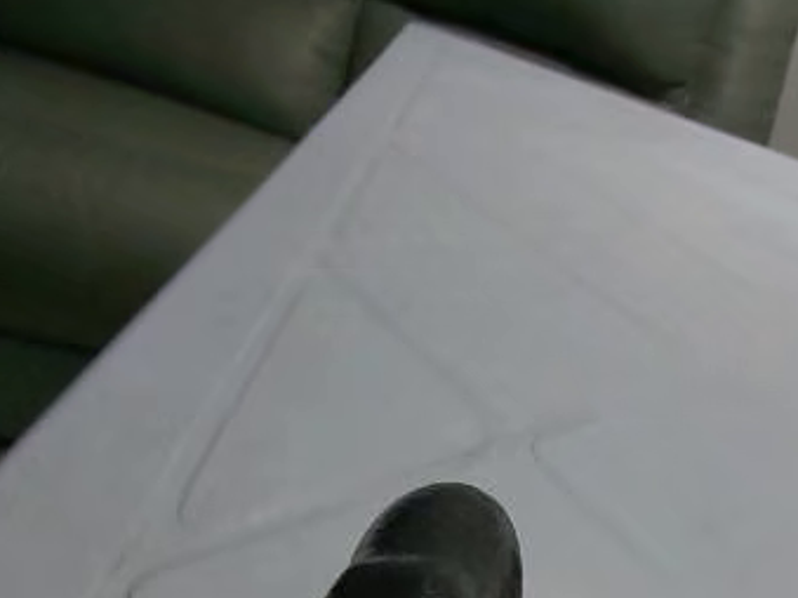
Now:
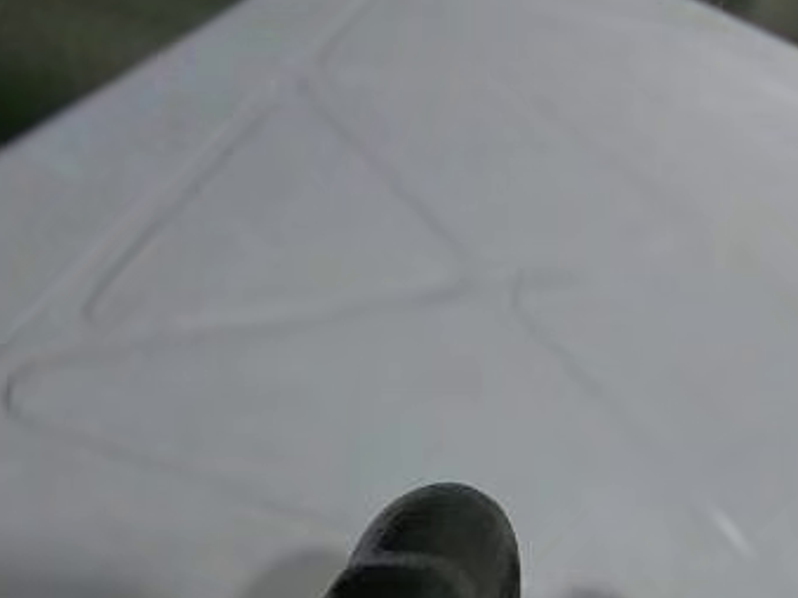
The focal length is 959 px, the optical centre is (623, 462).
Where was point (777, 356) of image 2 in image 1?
[770, 475]
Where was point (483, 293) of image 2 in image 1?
[505, 448]
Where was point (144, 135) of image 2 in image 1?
[200, 335]
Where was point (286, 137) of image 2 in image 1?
[318, 318]
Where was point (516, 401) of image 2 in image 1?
[545, 552]
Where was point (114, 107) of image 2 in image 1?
[171, 311]
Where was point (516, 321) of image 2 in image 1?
[536, 473]
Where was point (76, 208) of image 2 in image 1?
[155, 417]
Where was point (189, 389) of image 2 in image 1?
[272, 578]
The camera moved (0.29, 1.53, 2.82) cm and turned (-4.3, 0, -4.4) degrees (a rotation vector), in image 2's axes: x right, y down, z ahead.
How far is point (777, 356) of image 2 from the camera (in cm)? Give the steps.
In image 1: (770, 475)
Lens distortion: small
Corrected for the turn = (770, 475) rotated by (4.3, 0, 4.4) degrees = (772, 414)
Disparity in y = 414 - 356 = 58 px
Pixels from centre = 414 - 462 = -48 px
Depth = (focal length * move down - pixels from centre * move ahead) / disparity = (959 * 1.53 - (-48) * 2.82) / 58 = (1467.27 - (-135.36)) / 58 = 1602.63 / 58 = 27.6 cm
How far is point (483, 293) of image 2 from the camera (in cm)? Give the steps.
In image 1: (505, 448)
Lens distortion: small
Corrected for the turn = (505, 448) rotated by (4.3, 0, 4.4) degrees = (509, 367)
Disparity in y = 367 - 293 = 74 px
Pixels from centre = 367 - 462 = -95 px
Depth = (focal length * move down - pixels from centre * move ahead) / disparity = (959 * 1.53 - (-95) * 2.82) / 74 = (1467.27 - (-267.9)) / 74 = 1735.17 / 74 = 23.4 cm
